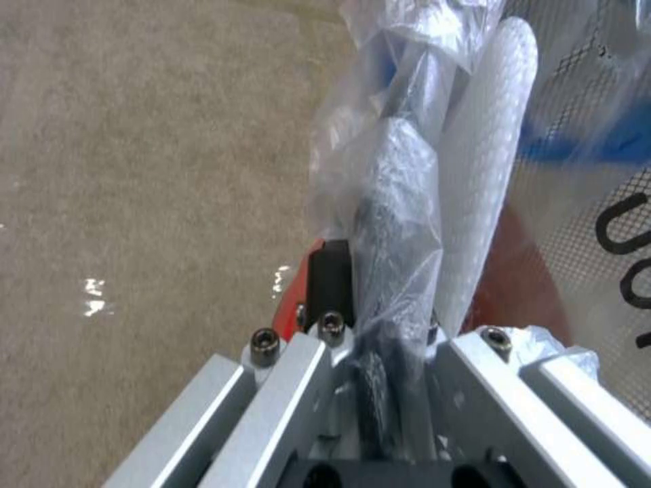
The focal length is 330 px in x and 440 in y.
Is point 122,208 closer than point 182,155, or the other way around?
point 122,208

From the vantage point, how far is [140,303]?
451 millimetres

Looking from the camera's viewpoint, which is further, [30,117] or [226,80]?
[226,80]

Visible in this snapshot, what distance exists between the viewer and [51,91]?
21.64 inches

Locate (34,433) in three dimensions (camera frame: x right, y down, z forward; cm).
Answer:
(-32.2, 15.8, 36.5)

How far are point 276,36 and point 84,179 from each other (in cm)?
46.5

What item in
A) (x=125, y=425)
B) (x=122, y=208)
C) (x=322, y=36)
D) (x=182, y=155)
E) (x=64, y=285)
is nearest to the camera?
(x=125, y=425)

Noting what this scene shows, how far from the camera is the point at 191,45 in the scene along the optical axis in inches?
26.84

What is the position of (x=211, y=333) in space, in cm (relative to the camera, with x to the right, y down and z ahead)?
(-15.8, 9.5, 46.2)

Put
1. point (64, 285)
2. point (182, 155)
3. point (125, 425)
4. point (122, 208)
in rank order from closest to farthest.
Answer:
point (125, 425), point (64, 285), point (122, 208), point (182, 155)

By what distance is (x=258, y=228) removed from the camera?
0.551 metres

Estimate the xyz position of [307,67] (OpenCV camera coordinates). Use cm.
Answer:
(-3.9, -30.0, 75.1)

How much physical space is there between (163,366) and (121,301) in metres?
0.092

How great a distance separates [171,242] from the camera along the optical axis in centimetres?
50.0

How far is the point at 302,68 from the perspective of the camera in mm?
745

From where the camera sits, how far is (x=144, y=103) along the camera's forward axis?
1.943 feet

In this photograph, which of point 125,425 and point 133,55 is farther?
point 133,55

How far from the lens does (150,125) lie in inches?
22.74

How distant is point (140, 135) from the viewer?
1.847 feet

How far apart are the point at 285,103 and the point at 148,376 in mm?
459

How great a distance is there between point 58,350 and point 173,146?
0.288 metres

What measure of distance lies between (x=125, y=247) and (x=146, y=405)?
0.177 meters

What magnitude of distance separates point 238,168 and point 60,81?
0.319 metres
